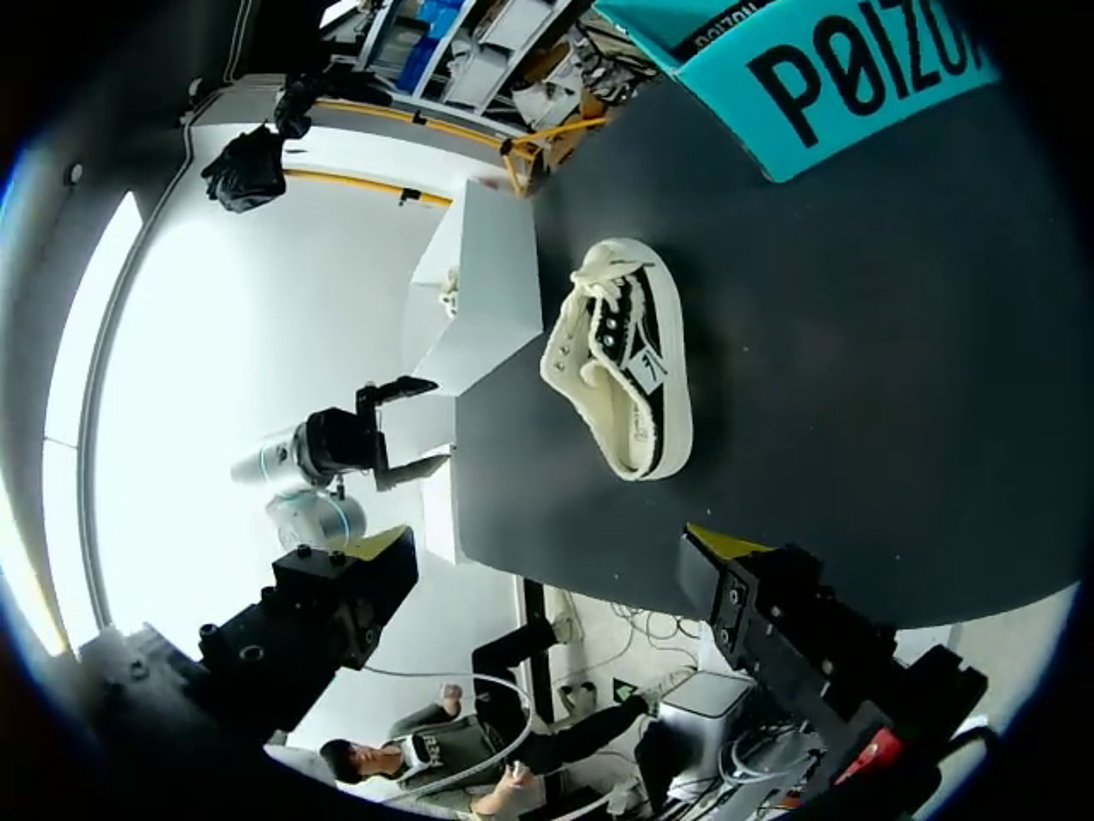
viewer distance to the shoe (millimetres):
296
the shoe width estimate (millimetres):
137
